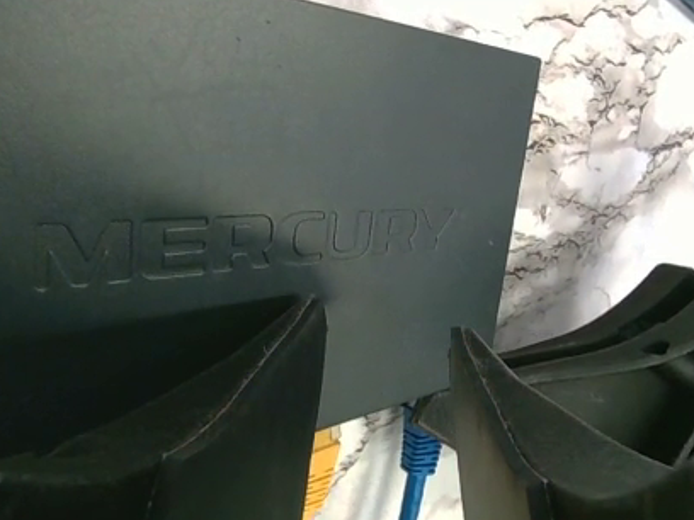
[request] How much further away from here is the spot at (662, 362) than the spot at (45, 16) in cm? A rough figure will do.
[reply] 11
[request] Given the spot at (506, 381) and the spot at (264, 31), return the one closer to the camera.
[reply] spot at (506, 381)
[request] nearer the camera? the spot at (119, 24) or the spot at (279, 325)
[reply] spot at (119, 24)
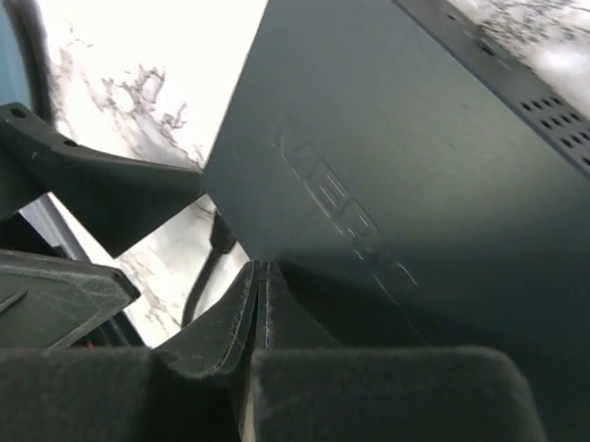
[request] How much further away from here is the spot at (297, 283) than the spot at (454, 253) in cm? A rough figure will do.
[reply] 4
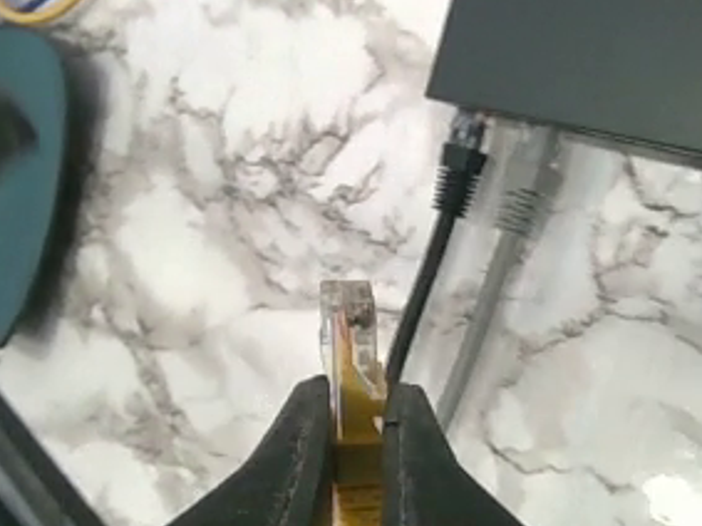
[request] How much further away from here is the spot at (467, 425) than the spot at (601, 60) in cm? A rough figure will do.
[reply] 5
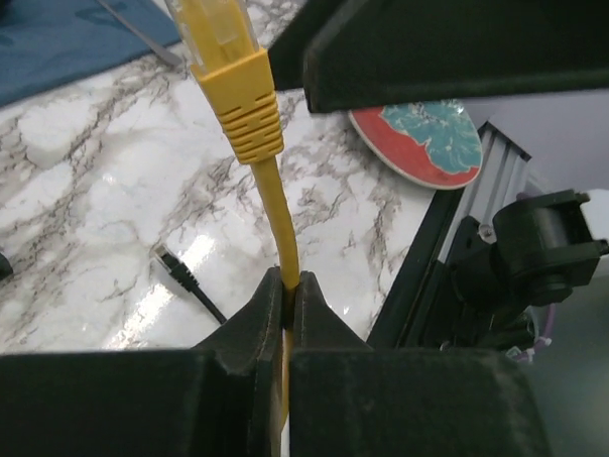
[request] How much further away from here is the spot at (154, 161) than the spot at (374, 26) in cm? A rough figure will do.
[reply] 29
